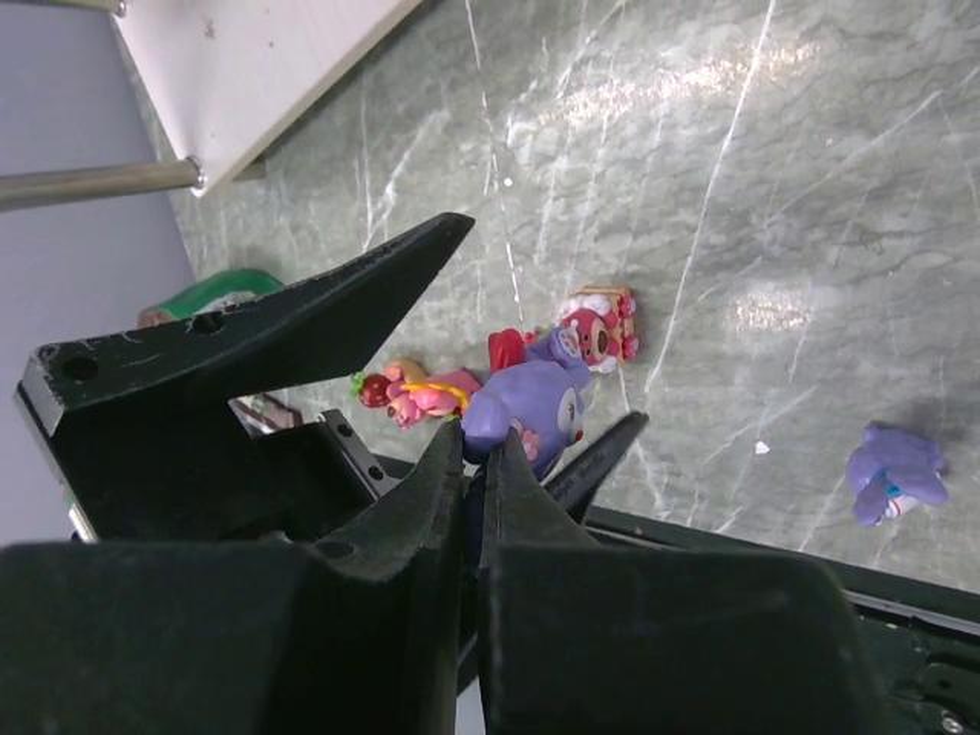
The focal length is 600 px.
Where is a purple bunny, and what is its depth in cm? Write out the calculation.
Pixel: (896, 463)
Edge pixels: (848, 482), (941, 454)
Size in pixels = √((941 - 848)² + (482 - 454)²) = 97 px
True size ≈ 4.9 cm
Depth = focal length × true size / size in pixels = 600 × 4.9 / 97 = 30.3 cm
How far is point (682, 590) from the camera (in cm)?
3.2
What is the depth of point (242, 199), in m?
0.631
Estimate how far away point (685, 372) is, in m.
0.392
